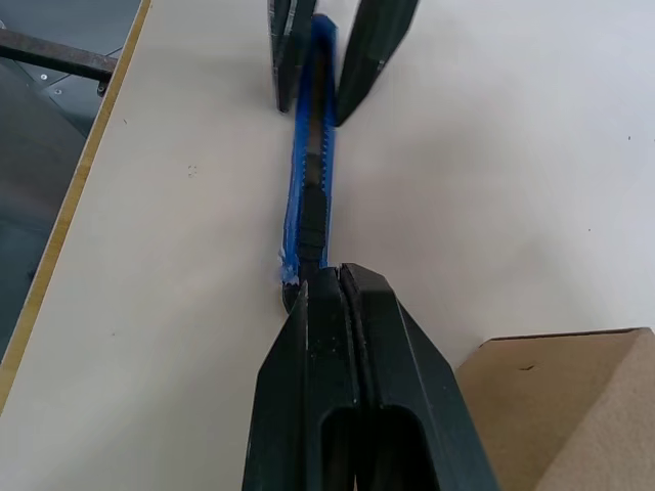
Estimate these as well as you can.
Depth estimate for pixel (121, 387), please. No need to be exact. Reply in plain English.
11 cm.
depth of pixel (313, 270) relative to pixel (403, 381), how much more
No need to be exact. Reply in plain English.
Pixel (313, 270) is farther by 7 cm.
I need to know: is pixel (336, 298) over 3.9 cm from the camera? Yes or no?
yes
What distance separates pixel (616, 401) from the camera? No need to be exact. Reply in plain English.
Somewhere near 8 cm.
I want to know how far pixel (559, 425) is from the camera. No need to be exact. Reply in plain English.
Looks like 8 cm.
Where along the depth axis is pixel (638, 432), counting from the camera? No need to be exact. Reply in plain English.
Approximately 8 cm.
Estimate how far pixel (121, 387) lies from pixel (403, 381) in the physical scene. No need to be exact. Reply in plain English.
Around 9 cm.
